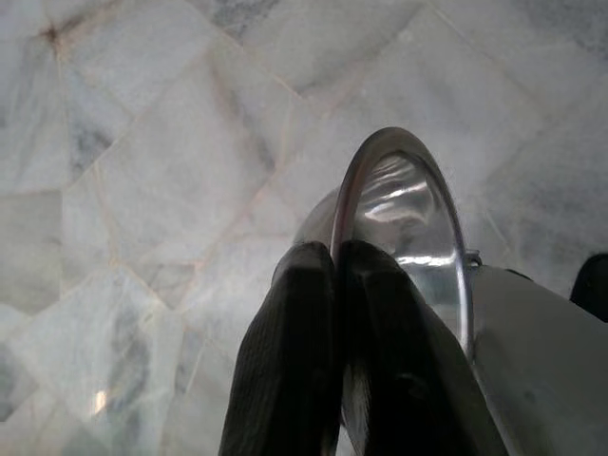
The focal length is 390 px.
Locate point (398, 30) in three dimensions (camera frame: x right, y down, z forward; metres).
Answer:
(0.150, -0.330, 0.642)

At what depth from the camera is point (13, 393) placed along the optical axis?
0.866 meters

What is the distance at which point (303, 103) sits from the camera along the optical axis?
2.223ft

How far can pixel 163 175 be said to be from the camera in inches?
29.26

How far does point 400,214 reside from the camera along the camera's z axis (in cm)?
18.2

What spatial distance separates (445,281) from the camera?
19.1 centimetres

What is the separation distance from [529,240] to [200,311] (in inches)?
23.25

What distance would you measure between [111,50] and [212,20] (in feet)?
0.744

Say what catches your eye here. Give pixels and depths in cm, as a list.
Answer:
- shiny steel plate (404,203): 18.0 cm
- pale marble floor (143,171): 75.4 cm

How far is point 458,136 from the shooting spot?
62.5 centimetres

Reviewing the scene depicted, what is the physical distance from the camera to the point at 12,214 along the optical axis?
33.05 inches

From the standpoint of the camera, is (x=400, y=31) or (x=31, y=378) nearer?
(x=400, y=31)

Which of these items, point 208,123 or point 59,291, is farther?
point 59,291

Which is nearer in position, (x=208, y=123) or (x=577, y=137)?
(x=577, y=137)

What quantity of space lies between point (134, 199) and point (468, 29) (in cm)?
67.6

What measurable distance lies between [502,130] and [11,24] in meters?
1.012

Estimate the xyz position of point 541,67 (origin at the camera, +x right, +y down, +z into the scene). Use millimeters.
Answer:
(365, -251, 599)

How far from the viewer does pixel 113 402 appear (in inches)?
31.72
